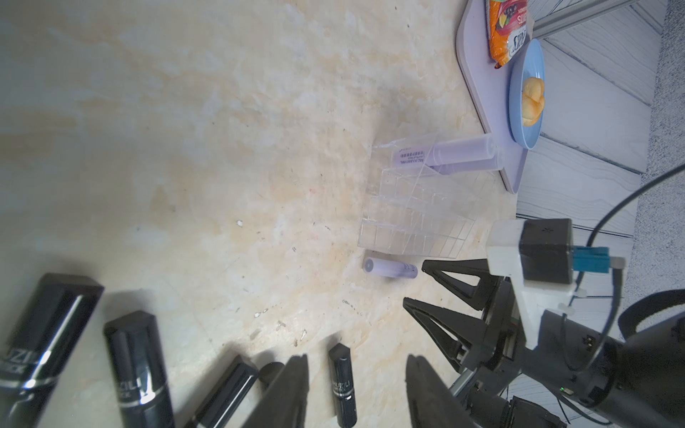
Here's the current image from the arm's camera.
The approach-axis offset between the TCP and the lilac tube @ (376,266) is 0.132 meters.
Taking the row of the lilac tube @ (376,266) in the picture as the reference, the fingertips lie below it.
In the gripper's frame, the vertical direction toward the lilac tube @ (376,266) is down.
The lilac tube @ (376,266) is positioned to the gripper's right.
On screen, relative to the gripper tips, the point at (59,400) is lower.
